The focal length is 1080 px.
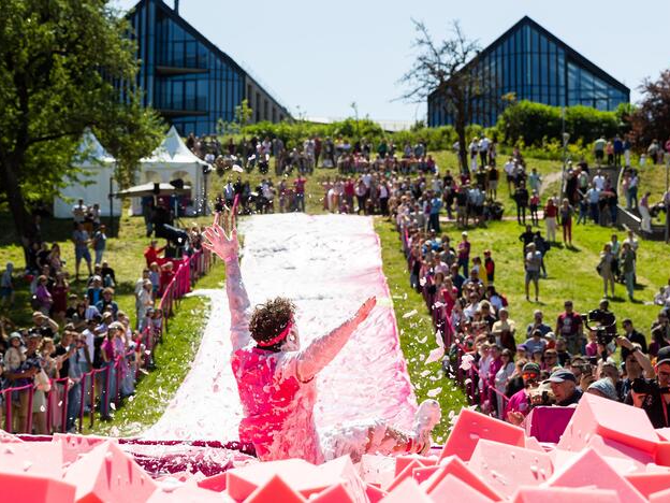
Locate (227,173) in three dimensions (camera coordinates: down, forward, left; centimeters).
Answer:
(-146, 2025, 202)

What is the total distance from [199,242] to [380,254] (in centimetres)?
495

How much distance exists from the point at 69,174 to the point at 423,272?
1389 cm

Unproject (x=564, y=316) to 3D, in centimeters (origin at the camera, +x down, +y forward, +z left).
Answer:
(106, 1771, -373)

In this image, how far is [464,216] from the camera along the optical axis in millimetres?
33395

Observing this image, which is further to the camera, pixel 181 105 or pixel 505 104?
pixel 181 105

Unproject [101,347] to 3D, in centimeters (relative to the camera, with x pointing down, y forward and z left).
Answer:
(146, 1637, 355)

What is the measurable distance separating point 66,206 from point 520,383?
28.1 meters

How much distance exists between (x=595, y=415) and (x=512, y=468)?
2.24 feet

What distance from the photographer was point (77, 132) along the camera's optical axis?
30618 mm

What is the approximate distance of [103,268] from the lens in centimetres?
2383

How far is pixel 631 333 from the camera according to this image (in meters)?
15.3

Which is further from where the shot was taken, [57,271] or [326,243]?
[326,243]

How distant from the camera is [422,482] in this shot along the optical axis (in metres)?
4.19

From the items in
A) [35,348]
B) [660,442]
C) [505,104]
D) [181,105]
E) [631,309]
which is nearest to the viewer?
[660,442]

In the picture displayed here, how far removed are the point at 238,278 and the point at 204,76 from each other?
69885mm

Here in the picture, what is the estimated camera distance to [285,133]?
55.3 m

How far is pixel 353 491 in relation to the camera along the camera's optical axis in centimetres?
382

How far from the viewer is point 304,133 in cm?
5563

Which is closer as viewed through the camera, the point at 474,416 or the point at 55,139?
the point at 474,416

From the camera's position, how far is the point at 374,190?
35733mm

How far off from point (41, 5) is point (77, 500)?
28087mm

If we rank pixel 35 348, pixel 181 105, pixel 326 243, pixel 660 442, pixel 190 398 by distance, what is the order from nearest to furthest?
pixel 660 442 < pixel 35 348 < pixel 190 398 < pixel 326 243 < pixel 181 105
